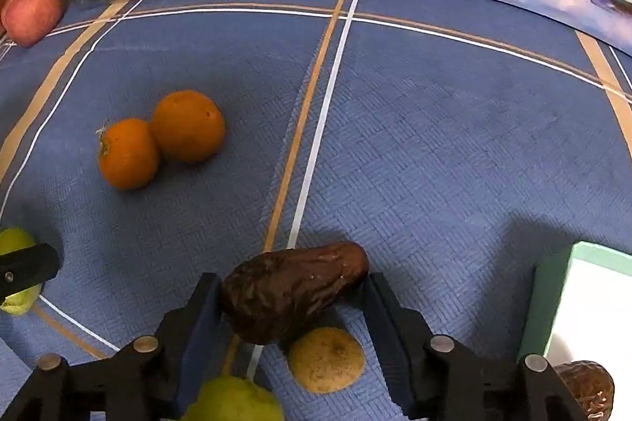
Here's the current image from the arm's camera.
Q1. Would swinging the camera left bring the cloth at [464, 137] closer to the middle of the image?
A1. no

Q2. If the camera pans right, will the cloth at [464, 137] drift toward the middle of the frame?
A2. yes

